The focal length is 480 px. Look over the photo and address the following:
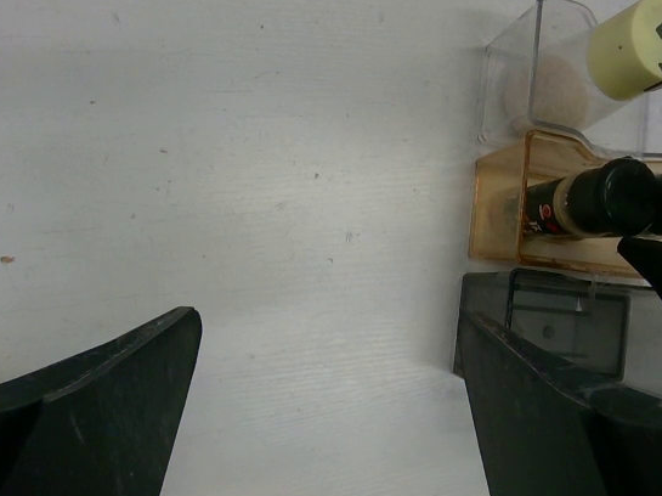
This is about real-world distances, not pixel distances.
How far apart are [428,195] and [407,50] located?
100 mm

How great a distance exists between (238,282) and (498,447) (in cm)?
21.5

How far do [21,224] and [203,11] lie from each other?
166 millimetres

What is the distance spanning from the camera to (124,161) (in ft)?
0.938

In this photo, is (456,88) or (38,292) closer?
(38,292)

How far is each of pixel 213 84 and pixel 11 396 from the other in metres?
0.255

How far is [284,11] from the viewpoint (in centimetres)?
31.2

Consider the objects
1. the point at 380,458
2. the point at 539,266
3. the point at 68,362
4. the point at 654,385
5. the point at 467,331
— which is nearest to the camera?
the point at 68,362

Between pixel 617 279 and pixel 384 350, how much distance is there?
171 mm

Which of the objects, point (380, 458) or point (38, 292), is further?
point (380, 458)

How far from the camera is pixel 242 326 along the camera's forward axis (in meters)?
0.299

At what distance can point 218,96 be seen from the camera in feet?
0.984

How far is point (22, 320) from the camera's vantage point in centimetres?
27.0

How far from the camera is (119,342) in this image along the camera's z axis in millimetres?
111

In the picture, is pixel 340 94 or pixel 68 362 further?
pixel 340 94

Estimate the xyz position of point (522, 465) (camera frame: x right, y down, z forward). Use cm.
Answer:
(3.9, 4.4, 9.4)

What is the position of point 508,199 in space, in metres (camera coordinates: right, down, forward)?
(0.109, -0.029, 0.291)

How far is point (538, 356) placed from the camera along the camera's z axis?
0.326 feet

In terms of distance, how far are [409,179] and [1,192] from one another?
246 mm

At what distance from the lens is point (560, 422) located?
7.8cm

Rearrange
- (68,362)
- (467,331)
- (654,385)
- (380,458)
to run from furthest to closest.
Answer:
(654,385) > (380,458) > (467,331) > (68,362)

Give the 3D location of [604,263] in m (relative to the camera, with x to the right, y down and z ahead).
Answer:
(0.214, 0.012, 0.364)

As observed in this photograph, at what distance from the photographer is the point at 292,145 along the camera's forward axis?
0.310 m
